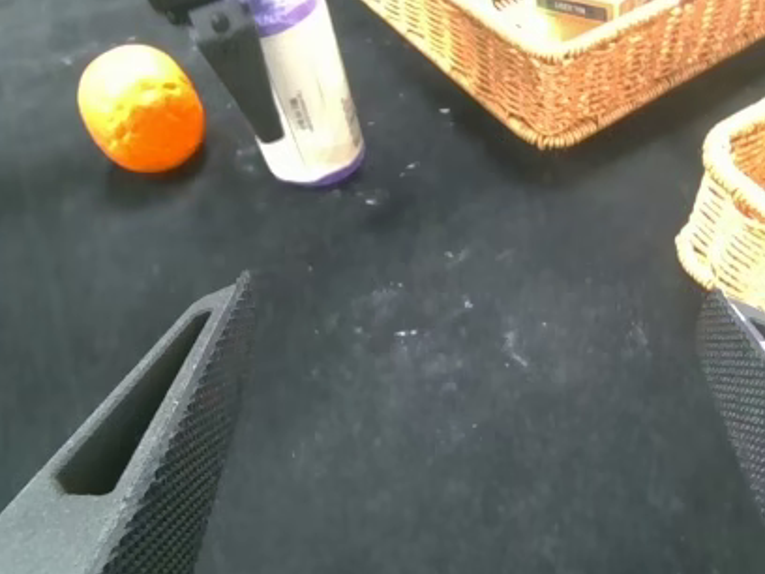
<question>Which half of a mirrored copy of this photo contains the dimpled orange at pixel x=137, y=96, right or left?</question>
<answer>right</answer>
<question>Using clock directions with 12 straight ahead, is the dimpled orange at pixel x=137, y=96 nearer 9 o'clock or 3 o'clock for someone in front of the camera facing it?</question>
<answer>3 o'clock</answer>
